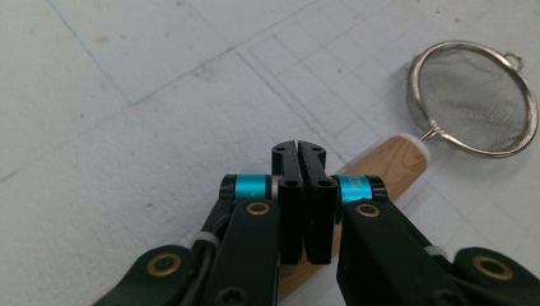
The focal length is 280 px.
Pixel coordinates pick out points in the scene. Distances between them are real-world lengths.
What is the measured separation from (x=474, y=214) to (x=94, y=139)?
0.188m

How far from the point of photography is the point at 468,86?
6.65 inches

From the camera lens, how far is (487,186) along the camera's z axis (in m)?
0.142

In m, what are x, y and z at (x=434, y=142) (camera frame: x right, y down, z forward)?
(0.090, -0.006, 0.150)

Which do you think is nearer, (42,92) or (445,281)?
(445,281)

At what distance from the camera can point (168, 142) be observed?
134 millimetres

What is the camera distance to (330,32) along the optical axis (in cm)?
17.4

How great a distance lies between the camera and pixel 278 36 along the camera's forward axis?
168mm

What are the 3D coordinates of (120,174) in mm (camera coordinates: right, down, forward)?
(-68, 9, 125)

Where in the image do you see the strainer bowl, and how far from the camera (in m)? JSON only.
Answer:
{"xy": [474, 98], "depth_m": 0.165}

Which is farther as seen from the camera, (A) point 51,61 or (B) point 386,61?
(B) point 386,61

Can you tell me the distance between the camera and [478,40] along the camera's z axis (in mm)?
187

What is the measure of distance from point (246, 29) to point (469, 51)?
140 mm

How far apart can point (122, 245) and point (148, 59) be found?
0.320ft

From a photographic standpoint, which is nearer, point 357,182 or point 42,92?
point 357,182

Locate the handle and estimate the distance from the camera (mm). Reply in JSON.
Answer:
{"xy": [387, 168], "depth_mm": 112}

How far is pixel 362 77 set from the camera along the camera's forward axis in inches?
6.40

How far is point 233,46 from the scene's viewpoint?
0.530 ft

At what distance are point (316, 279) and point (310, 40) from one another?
0.134 m
